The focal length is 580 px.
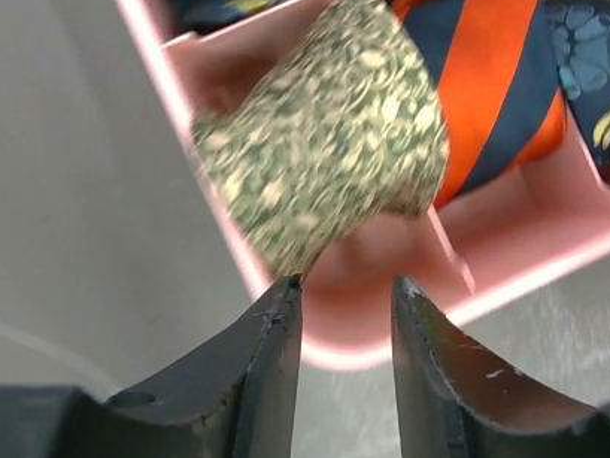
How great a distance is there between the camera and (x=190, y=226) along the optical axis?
0.265 meters

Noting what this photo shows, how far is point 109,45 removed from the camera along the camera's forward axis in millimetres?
262

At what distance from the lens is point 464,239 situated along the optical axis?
25.4 centimetres

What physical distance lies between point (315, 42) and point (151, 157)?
0.383ft

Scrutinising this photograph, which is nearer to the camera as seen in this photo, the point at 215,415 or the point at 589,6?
the point at 215,415

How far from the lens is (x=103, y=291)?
26.6 cm

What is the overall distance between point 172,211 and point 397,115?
0.135 meters

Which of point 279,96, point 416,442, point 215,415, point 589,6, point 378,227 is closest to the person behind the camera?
point 215,415

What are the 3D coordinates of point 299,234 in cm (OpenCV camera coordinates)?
(-0.2, 0.2, 17.8)

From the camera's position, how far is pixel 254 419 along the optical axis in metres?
0.076

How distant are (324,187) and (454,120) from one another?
0.054 m

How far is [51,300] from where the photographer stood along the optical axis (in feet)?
0.872

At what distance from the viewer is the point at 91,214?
0.868ft

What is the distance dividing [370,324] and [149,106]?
0.462 ft

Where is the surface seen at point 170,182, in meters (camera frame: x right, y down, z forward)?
(-0.060, -0.021, 0.264)

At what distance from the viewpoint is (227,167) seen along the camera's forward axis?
0.560ft

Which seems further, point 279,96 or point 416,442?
point 279,96

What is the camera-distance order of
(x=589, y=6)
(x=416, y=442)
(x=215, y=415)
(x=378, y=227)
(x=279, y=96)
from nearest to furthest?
(x=215, y=415), (x=416, y=442), (x=279, y=96), (x=589, y=6), (x=378, y=227)

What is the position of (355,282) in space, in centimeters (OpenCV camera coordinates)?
(2.3, 2.4, 26.0)

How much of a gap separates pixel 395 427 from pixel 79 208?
0.175m

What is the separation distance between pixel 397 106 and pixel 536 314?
0.153 meters

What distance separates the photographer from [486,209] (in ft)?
0.847

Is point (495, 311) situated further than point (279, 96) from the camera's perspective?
Yes
